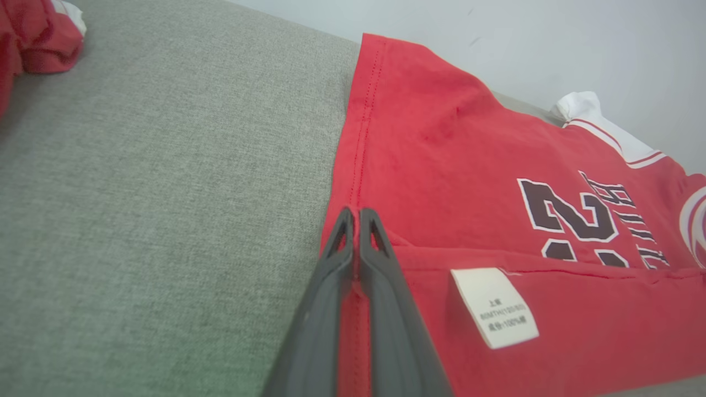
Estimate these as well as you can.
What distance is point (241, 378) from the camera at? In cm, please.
About 9.8 centimetres
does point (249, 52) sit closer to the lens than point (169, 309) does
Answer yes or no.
No
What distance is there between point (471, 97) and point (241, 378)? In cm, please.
About 22.8 centimetres
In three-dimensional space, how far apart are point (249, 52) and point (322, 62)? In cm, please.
About 5.8 centimetres
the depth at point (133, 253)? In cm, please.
About 10.7 centimetres
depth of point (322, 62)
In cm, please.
About 22.0 centimetres
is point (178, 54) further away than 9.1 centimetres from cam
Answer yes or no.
Yes
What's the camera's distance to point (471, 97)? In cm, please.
About 20.5 centimetres
